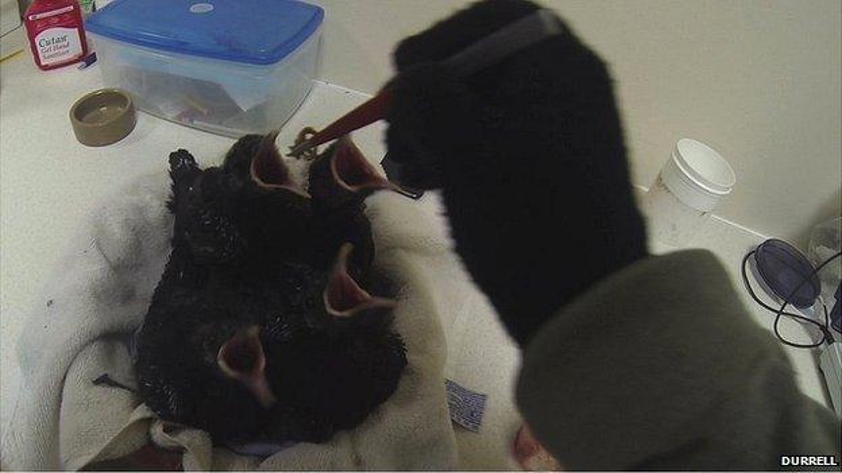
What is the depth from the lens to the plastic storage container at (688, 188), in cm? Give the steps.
Edge pixels: (714, 148), (653, 247)
Physical span across the view ~ 12.9 cm
Span in pixels = sqrt((714 - 653)**2 + (247 - 148)**2) = 116 px
Focal length ~ 590 px
Distance = focal length * physical span / span in pixels = 590 * 12.9 / 116 = 65.6 cm
